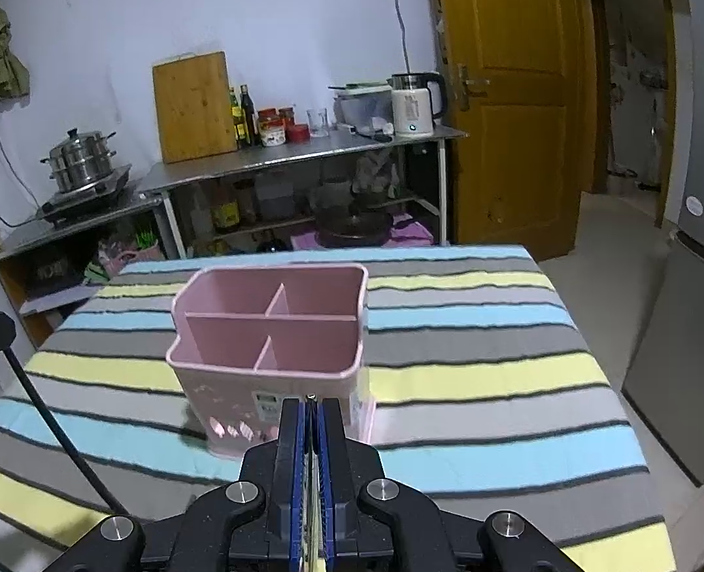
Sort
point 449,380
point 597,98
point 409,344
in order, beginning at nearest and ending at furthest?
point 449,380
point 409,344
point 597,98

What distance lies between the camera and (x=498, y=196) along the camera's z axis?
5.621 feet

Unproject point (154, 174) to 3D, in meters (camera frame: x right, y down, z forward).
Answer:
(-0.724, -0.428, 1.334)

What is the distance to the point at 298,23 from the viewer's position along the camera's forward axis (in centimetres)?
143.7

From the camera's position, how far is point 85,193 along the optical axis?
113.1 cm

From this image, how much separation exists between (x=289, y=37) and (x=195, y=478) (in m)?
1.685

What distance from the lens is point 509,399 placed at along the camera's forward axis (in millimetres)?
348

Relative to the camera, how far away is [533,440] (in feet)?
0.989

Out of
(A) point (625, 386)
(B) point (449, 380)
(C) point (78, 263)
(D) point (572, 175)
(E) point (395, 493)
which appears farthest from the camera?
(D) point (572, 175)

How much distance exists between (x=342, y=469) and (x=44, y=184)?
1.909 metres

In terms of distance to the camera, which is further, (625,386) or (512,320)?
(625,386)

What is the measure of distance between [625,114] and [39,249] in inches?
166.11

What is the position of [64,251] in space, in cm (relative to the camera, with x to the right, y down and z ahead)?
(-109.9, -15.3, 126.2)

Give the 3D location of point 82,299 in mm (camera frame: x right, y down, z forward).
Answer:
(-974, 35, 1224)

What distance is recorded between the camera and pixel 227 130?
1488 mm

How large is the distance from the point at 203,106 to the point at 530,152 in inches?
56.51

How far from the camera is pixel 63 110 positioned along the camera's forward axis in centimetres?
126.6

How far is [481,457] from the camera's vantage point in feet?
0.979

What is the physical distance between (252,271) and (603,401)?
0.346 meters

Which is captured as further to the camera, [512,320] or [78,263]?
[78,263]

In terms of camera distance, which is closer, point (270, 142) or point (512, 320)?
point (512, 320)

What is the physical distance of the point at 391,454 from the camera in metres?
0.314

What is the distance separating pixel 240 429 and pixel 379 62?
68.68 inches
